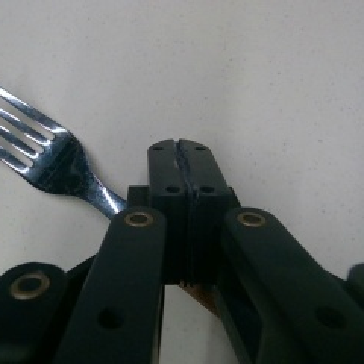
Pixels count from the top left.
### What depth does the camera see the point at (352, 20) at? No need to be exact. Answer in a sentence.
The point at (352, 20) has a depth from the camera of 11 centimetres.

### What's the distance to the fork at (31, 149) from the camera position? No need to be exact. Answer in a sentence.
In camera coordinates, the fork at (31, 149) has a depth of 12 centimetres.

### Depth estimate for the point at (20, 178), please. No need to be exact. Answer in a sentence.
From the lens, the point at (20, 178) is about 12 centimetres away.

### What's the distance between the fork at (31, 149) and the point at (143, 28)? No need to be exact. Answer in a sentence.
The distance from the fork at (31, 149) to the point at (143, 28) is 6 centimetres.

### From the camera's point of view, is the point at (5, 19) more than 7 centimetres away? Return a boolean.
True

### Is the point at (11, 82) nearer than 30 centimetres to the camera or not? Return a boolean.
True

